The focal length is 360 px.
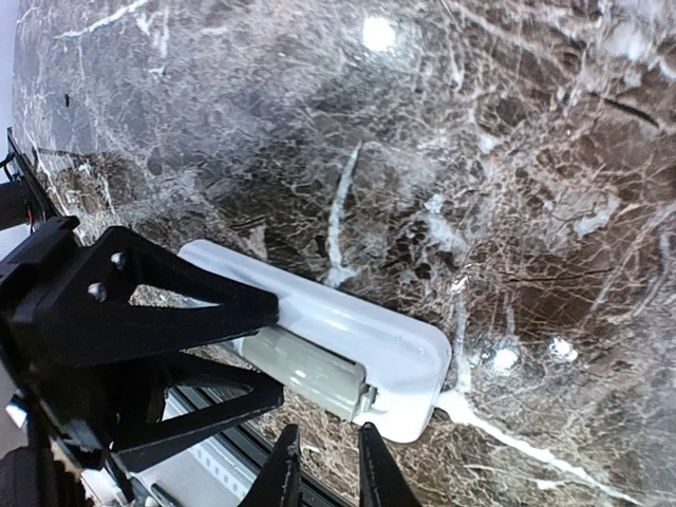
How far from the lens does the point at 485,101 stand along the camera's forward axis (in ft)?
0.290

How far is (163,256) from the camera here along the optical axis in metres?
0.130

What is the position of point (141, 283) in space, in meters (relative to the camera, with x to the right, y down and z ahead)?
(-0.077, 0.012, 0.134)

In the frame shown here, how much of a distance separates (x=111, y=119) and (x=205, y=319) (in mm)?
175

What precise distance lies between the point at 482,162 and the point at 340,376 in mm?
80

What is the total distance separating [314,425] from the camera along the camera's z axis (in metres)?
0.171

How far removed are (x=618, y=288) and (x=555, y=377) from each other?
0.120ft

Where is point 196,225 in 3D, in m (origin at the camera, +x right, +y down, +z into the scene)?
(-0.066, -0.015, 0.174)

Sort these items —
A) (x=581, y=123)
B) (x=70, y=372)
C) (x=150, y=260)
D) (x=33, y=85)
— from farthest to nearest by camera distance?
1. (x=33, y=85)
2. (x=150, y=260)
3. (x=70, y=372)
4. (x=581, y=123)

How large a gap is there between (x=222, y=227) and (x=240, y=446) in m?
0.161

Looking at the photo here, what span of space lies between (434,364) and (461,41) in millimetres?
98

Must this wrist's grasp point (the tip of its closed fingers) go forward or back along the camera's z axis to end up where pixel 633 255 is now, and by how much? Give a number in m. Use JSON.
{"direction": "back", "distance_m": 0.017}

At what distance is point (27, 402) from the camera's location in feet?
0.314

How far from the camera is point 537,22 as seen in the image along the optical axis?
0.238ft

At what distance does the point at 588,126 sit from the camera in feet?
0.245

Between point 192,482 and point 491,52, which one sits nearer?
point 491,52

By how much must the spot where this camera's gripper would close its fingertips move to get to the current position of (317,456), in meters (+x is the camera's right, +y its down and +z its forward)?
(-0.003, -0.006, -0.020)

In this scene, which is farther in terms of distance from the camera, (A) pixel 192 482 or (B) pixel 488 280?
(A) pixel 192 482

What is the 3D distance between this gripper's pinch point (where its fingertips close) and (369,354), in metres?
0.031

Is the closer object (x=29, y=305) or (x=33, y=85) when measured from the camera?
(x=29, y=305)

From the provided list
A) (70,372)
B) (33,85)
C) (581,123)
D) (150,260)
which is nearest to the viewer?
(581,123)

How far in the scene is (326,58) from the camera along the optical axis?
0.110 meters

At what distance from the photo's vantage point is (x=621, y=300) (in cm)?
8.1

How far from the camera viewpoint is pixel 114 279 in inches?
4.60

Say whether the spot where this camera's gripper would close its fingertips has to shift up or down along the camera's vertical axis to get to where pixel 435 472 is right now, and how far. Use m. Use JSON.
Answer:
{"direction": "down", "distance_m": 0.047}

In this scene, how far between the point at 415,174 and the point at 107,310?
103mm

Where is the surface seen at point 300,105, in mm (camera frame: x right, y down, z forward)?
(-10, -53, 121)
